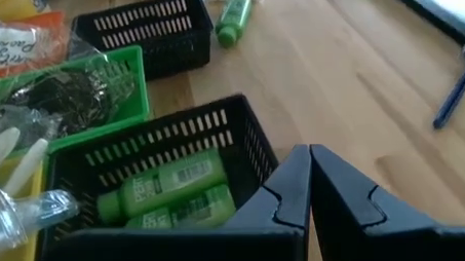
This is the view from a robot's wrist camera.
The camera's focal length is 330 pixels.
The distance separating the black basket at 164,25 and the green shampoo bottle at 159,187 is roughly 10.3 in.
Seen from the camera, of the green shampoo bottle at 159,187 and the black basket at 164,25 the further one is the black basket.
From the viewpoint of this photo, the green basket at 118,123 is 10.3 in away.
